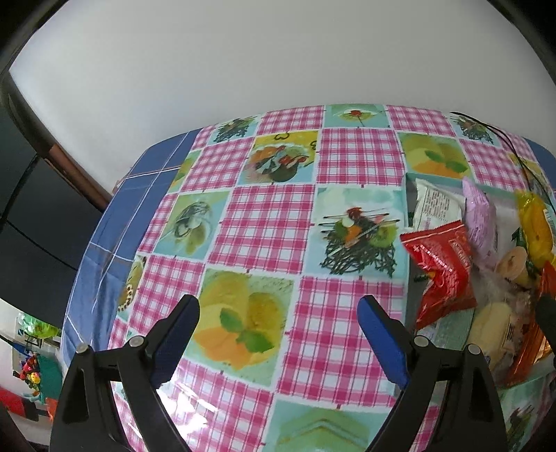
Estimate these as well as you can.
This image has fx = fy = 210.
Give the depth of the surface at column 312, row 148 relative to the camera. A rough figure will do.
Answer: The camera is 30 centimeters from the surface at column 312, row 148.
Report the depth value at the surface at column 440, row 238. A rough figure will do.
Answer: It's roughly 13 centimeters from the lens.
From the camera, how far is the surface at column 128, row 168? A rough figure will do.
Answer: It's about 76 centimeters away.
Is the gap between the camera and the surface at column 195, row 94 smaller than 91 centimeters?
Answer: Yep.
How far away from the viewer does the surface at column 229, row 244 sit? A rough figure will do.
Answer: 27 centimeters from the camera.
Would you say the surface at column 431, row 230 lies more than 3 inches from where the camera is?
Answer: Yep.
